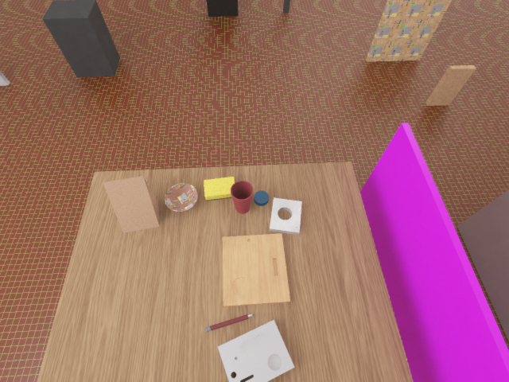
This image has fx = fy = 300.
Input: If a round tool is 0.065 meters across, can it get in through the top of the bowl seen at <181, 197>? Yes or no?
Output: yes
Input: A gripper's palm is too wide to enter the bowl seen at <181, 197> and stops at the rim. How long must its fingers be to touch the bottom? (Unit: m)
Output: 0.029 meters
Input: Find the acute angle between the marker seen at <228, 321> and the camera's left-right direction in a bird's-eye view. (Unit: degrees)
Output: 17 degrees
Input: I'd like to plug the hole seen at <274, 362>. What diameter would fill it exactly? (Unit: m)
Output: 0.035 meters
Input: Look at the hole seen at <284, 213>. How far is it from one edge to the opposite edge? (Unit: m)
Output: 0.046 meters
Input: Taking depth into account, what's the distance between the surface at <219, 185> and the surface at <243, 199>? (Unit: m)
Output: 0.149 meters
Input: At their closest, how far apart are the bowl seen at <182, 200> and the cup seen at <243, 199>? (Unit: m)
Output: 0.118 meters
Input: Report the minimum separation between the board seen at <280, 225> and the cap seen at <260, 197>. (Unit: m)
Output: 0.015 meters
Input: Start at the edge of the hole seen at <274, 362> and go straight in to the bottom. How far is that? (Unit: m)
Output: 0.011 meters
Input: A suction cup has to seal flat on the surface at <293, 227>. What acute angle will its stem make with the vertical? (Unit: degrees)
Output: 1 degree
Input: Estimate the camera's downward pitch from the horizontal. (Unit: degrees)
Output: 59 degrees
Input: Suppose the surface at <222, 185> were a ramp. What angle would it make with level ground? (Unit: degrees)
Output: 0 degrees
